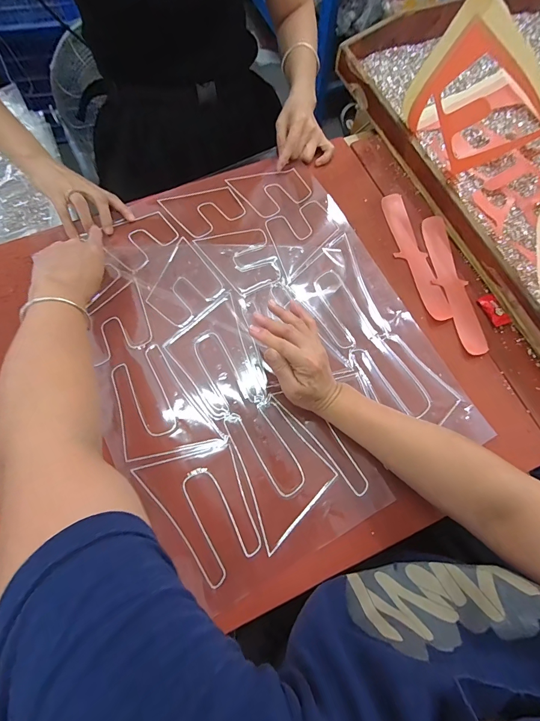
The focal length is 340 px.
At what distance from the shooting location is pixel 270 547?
0.394 metres

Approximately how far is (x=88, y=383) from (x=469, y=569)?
363mm

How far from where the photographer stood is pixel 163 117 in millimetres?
633

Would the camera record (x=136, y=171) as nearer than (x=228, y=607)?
No

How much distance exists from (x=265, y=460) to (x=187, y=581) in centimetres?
15.4

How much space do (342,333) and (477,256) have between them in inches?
9.38

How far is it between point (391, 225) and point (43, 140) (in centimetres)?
75.4

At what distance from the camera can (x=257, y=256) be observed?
49.9 centimetres

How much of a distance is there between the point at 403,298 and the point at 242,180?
32.2 centimetres

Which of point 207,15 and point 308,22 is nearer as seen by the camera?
point 207,15

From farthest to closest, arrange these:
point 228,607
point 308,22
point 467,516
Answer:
1. point 308,22
2. point 228,607
3. point 467,516

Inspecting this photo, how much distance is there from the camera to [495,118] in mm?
612

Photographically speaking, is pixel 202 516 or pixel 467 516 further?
pixel 202 516

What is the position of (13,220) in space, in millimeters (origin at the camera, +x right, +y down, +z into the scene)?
(-463, -253, 612)

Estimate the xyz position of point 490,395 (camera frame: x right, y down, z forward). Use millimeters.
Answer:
(297, 47, 456)

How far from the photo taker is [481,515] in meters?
0.319

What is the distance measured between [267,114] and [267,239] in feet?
1.323

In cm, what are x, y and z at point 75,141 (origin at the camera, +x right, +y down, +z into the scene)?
(-72.2, -81.1, 125.7)

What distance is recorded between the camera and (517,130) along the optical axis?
0.608 m

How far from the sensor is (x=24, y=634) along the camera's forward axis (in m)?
0.155

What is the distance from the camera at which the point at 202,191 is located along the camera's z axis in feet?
1.796

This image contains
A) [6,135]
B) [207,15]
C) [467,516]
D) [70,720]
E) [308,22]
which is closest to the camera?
[70,720]

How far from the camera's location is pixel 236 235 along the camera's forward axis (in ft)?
1.678
